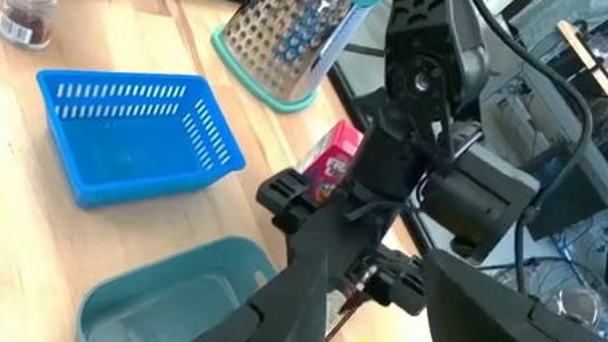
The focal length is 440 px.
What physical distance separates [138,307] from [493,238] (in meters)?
0.28

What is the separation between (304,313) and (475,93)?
0.27 metres

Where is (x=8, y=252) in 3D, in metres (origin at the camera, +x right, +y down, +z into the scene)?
(-0.217, 0.061, 0.335)

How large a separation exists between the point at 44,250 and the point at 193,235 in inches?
4.79

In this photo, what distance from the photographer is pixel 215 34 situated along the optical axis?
595mm

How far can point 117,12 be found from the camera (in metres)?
0.53

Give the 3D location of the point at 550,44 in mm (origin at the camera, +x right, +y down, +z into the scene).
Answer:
(1669, -853, 2848)

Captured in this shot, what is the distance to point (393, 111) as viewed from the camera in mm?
318

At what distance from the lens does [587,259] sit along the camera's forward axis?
2975 mm

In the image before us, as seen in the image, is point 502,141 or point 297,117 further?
point 502,141

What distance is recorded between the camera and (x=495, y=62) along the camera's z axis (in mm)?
4042

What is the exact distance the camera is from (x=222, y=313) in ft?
1.30

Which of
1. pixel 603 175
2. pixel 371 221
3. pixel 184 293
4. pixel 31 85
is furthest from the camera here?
pixel 603 175

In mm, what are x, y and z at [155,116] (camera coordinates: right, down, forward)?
(-153, -56, 467)

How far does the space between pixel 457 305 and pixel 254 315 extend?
3.9 centimetres

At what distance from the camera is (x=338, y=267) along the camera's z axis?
0.32 metres

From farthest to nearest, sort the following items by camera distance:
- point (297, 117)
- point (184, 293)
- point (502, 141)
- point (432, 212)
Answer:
point (502, 141) → point (297, 117) → point (184, 293) → point (432, 212)

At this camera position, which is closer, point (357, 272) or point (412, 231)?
point (357, 272)

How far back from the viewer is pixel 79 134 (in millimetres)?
417

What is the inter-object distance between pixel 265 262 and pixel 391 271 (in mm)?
110

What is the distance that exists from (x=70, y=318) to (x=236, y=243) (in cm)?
13.4

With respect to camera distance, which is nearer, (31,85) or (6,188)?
(6,188)

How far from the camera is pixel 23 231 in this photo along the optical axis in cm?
34.8
